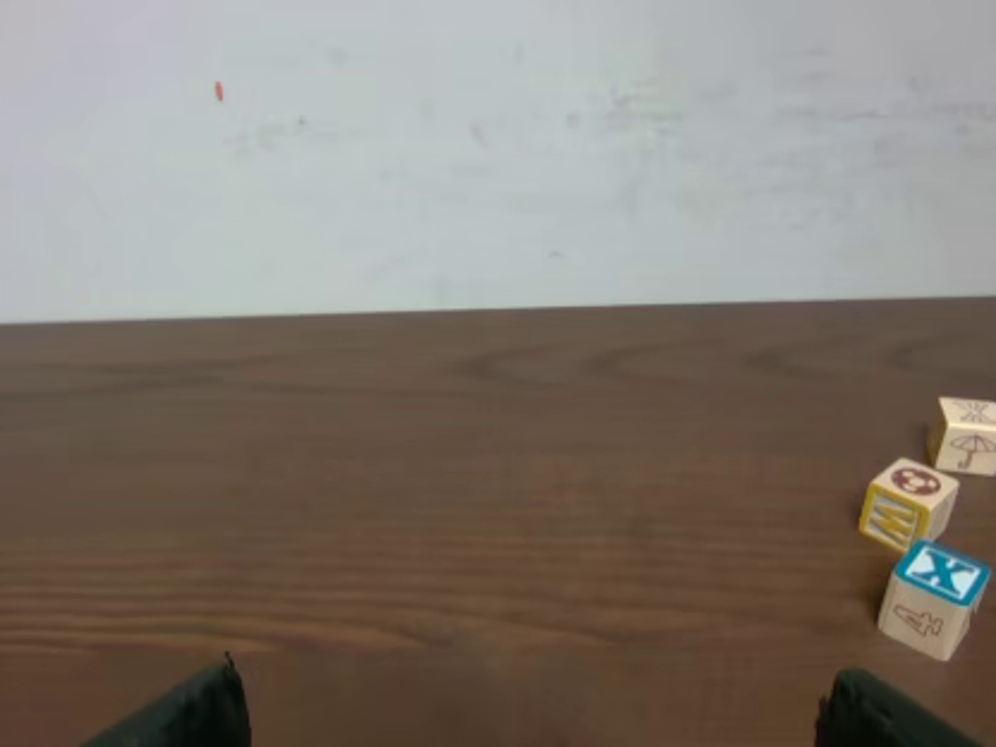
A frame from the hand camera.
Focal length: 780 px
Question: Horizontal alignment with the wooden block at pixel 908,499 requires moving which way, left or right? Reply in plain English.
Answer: The wooden block at pixel 908,499? right.

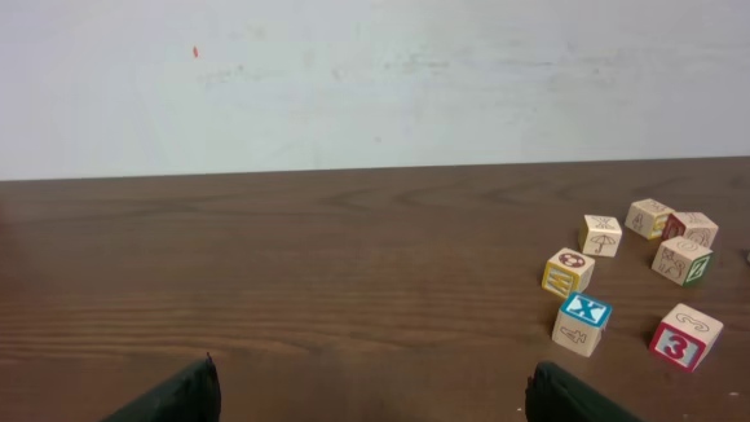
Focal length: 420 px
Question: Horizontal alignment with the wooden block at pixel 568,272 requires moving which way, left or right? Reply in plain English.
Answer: The wooden block at pixel 568,272? right.

